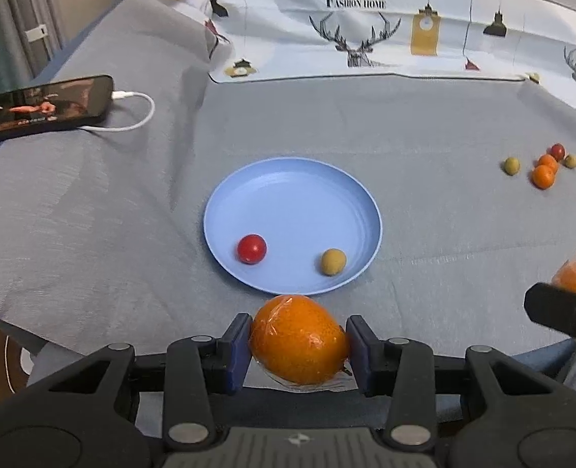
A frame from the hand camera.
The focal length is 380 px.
Question: Let me know whether point (533, 218) is farther from the camera than 0.3 metres.
Answer: yes

Question: Find a blue plate. Give the pixel, then the depth in metres. It may not be in the frame, in which case answer "n/a".
Answer: (293, 177), 0.49 metres

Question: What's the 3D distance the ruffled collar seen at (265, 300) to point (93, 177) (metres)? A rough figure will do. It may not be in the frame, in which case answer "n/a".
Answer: n/a

Question: Where in the image can you see a phone? It may not be in the frame, in which case answer "n/a".
Answer: (43, 108)

Question: Say the depth of point (383, 81). In metres, please. A rough figure will do.
Answer: 0.66 metres, roughly.

Question: Where in the image do you see a red cherry tomato, and how far from the camera (in metres)? It may not be in the frame, in which case answer "n/a".
Answer: (252, 249), 0.40 metres

Question: Locate a small yellow-green fruit and estimate the distance from the camera (metres). It may not be in the frame, in which case answer "n/a".
Answer: (332, 262), 0.40 metres

